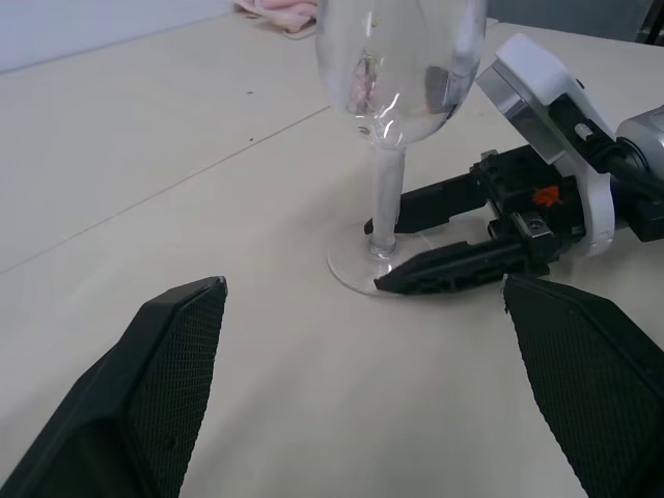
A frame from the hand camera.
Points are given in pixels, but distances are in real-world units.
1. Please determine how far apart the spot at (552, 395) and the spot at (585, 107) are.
approximately 13.2 cm
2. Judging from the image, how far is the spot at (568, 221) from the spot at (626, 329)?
approximately 14.4 cm
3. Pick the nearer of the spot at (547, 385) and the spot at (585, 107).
the spot at (547, 385)
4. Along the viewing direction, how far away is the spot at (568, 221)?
approximately 19.5 cm
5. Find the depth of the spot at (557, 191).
approximately 19.1 cm
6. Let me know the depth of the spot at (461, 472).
approximately 15.1 cm
